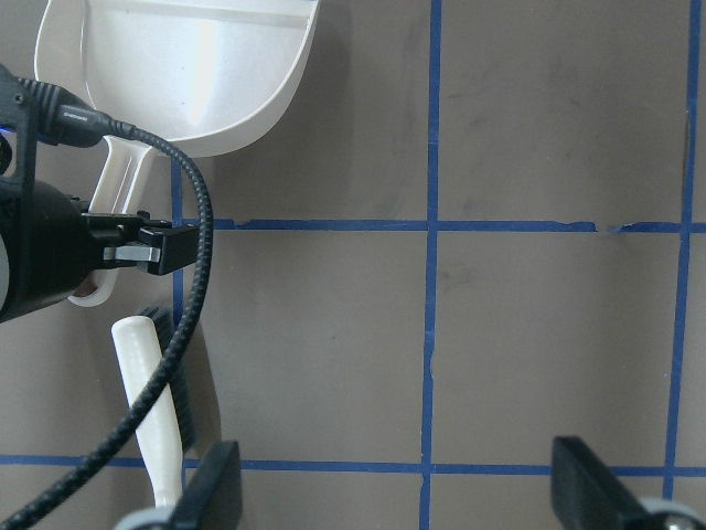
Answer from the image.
| the surface at <638, 400> distance to camera (mm) | 493 |
| the surface at <350, 253> camera range (mm) | 490 |
| the surface at <584, 255> distance from the surface at <691, 120> (mm) | 156 |
| lens-to-surface at <691, 120> distance (mm) | 470 |
| 3D dist the surface at <638, 400> to the surface at <471, 346> (mm) | 169 |
| viewer distance to the surface at <602, 410> (mm) | 495 |
| sensor-to-surface at <584, 255> distance (mm) | 484 |
| lens-to-surface at <471, 346> distance (mm) | 494 |
